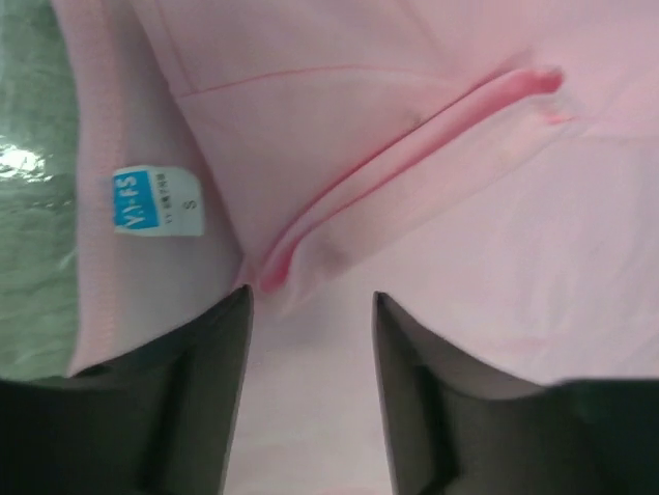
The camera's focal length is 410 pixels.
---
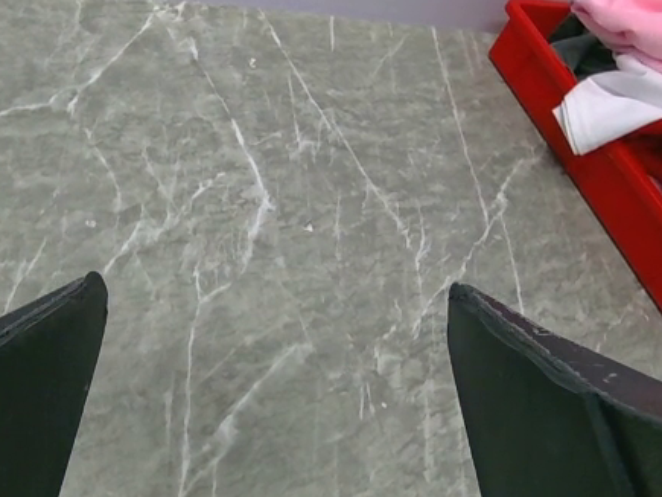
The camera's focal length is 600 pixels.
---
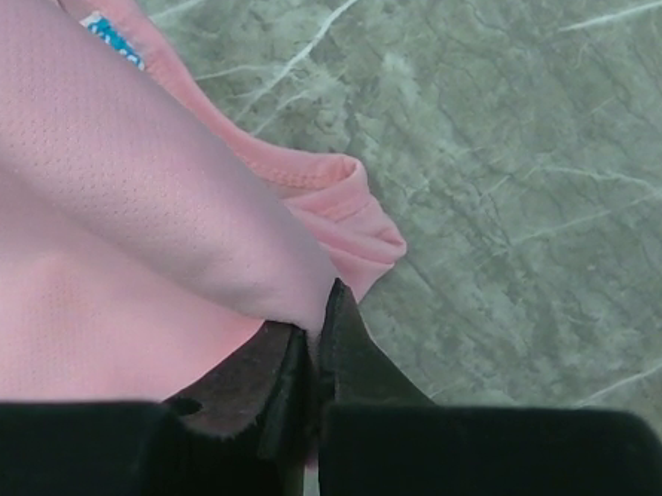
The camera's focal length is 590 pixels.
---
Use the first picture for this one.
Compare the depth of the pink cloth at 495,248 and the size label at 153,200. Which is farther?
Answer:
The pink cloth
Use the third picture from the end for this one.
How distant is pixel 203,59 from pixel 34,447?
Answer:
~0.119 m
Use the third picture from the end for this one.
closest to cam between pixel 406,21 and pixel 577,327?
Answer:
Pixel 406,21
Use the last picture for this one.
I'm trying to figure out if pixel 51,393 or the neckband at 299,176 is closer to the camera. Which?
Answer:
Pixel 51,393
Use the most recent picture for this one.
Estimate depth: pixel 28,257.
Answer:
~0.166 m
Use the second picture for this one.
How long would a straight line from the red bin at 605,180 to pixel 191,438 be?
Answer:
~0.505 m
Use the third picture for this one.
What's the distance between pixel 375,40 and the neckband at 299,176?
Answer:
~0.055 m
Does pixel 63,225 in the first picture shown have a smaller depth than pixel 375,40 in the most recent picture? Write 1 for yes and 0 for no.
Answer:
1
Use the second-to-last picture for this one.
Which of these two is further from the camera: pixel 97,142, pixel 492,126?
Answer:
Pixel 492,126
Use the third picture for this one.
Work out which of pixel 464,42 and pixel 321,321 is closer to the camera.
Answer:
Pixel 321,321
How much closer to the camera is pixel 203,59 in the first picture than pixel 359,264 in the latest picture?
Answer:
0.077 m
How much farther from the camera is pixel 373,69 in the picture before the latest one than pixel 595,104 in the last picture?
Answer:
0.441 m
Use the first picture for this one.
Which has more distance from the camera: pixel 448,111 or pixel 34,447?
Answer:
Pixel 448,111
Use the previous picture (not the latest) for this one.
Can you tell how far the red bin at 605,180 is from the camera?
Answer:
~0.649 m
